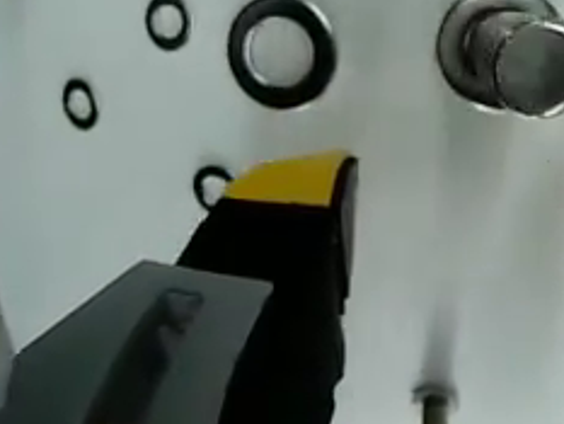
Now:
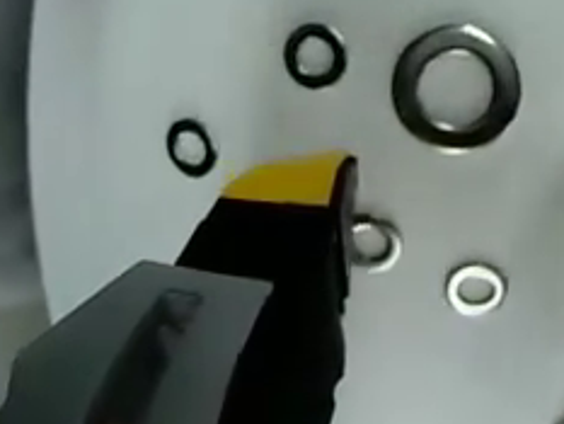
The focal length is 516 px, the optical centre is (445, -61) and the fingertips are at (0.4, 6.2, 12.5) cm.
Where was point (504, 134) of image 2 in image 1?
[325, 96]
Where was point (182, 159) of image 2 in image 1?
[74, 114]
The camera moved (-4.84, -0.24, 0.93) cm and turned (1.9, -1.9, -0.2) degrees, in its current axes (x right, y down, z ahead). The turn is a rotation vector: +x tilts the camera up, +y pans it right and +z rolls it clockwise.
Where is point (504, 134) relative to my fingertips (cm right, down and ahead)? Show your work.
In image 1: (325, 96)
Lens distortion: noticeable, but triangulation still works here
With the camera's turn undone = (325, 96) rotated by (-1.9, 1.9, 0.2) degrees = (341, 113)
Shift in x = 341 - 504 = -163 px
Pixels from centre = 341 - 445 = -104 px
Depth = (focal length · move right - pixels from centre · move ahead) / shift = (516 · (-4.84) - (-104) · 0.93) / (-163) = (-2497.44 - (-96.72)) / (-163) = -2400.72 / (-163) = 14.7 cm
Right of the camera ≈ 1.8 cm
Down from the camera ≈ 5.9 cm
From the fingertips = (right, down, depth) - fingertips = (1.8, 5.9, 14.7) - (0.4, 6.2, 12.5) = (1.4, -0.3, 2.2) cm
Between the fingers? no
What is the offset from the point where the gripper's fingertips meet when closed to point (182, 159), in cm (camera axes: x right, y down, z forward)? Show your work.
In image 1: (74, 114)
Lens distortion: too large to triangulate
Depth by eye ≈ 14.1 cm
Right of the camera ≈ -8.6 cm
Down from the camera ≈ 7.2 cm
From the fingertips = (right, down, depth) - fingertips = (-8.6, 7.2, 14.1) - (0.4, 6.2, 12.5) = (-9.0, 1.0, 1.6) cm
Between the fingers? no
